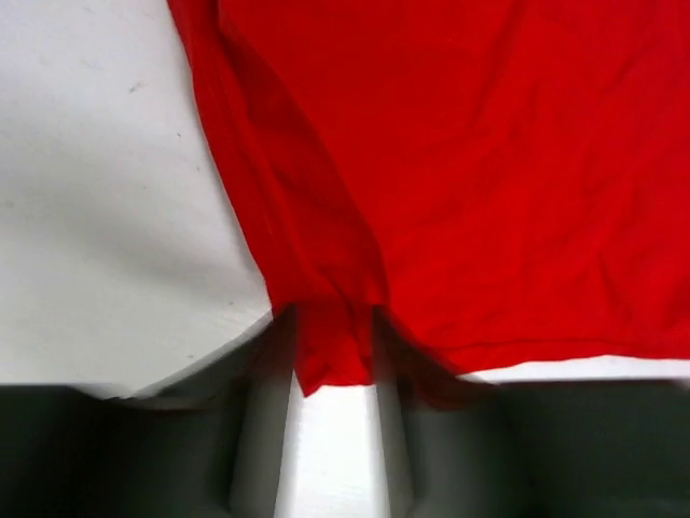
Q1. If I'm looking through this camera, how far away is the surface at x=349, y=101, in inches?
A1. approx. 6.0 in

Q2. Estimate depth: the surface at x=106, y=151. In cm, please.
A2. approx. 14.3 cm

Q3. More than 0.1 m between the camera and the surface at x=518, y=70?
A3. yep

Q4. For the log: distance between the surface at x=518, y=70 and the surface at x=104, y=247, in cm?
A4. approx. 16.9 cm

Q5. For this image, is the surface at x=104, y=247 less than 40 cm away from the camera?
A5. yep

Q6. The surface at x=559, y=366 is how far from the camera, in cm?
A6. approx. 21.6 cm

